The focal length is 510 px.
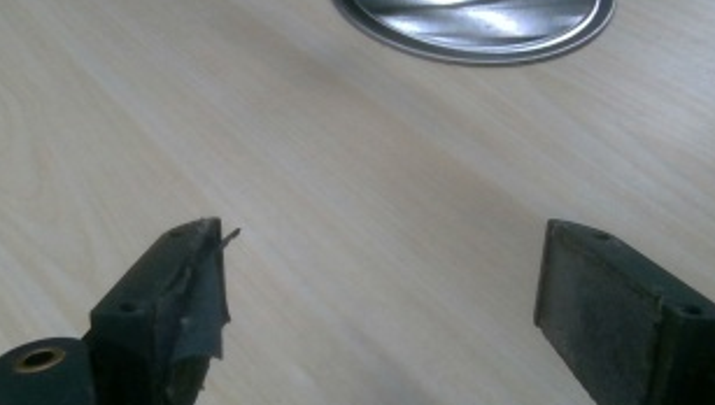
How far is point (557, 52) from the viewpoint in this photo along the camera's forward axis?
0.766ft

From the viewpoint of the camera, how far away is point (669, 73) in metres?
0.230

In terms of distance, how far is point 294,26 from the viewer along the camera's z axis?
9.63 inches

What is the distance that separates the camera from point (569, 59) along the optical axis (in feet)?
0.766

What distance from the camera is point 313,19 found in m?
0.248

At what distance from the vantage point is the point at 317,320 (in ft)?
0.511

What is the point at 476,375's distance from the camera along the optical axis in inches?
5.79

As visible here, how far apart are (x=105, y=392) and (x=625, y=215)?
175 millimetres

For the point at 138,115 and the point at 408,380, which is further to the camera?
the point at 138,115

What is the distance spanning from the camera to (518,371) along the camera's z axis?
148 mm

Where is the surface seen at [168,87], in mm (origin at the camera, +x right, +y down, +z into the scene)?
(-82, -50, 217)

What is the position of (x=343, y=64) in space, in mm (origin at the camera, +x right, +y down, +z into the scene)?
(-7, -62, 228)

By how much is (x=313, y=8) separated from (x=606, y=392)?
224 mm

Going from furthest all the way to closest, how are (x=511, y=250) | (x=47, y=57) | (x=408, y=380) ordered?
(x=47, y=57) → (x=511, y=250) → (x=408, y=380)

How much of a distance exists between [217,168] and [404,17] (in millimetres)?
118

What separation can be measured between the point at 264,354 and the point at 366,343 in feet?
0.101

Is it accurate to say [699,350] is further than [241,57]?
No

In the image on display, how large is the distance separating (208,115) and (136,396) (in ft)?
0.520

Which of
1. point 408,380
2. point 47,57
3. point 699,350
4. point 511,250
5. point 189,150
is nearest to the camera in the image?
point 699,350

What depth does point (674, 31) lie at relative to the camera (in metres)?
0.248

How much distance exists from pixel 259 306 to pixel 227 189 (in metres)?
0.049

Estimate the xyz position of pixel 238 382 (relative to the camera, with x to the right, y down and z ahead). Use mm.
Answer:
(-34, 52, 144)

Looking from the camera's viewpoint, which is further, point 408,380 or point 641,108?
point 641,108
